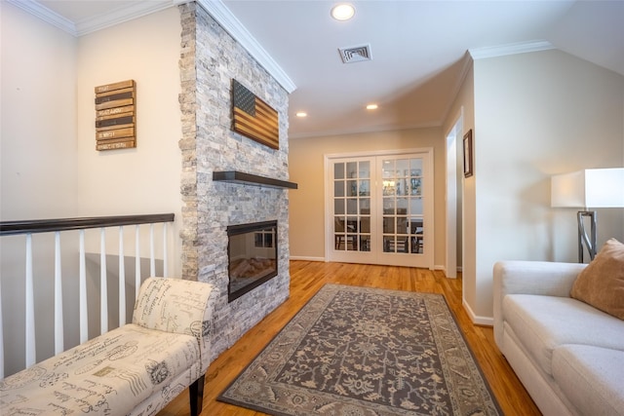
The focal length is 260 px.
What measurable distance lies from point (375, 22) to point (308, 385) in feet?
8.57

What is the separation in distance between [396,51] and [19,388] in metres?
3.13

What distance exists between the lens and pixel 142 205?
195 centimetres

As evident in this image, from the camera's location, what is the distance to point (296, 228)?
5.19m

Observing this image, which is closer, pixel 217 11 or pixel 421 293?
pixel 217 11

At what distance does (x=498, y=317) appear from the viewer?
1.86 metres

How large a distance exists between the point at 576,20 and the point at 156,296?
3.41m

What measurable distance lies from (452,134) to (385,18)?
89.9 inches

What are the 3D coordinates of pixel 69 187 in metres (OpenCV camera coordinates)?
(-2.00, -0.17, 2.13)

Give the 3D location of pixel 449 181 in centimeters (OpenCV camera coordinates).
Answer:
(213, -41, 399)

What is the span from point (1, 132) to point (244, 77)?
1.74 meters

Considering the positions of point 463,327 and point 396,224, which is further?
point 396,224

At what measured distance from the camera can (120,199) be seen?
203 cm

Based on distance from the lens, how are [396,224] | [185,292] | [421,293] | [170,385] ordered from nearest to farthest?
1. [170,385]
2. [185,292]
3. [421,293]
4. [396,224]

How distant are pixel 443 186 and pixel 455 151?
0.61 m

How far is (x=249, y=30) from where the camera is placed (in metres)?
2.12

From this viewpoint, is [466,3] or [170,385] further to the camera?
[466,3]

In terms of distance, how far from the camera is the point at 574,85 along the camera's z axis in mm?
2168

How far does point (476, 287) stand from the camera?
237cm

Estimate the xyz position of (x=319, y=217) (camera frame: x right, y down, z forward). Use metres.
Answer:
(0.14, 0.19, 5.04)

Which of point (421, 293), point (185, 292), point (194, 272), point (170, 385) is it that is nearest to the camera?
point (170, 385)

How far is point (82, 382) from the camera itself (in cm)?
96

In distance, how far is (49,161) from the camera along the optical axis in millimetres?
2021
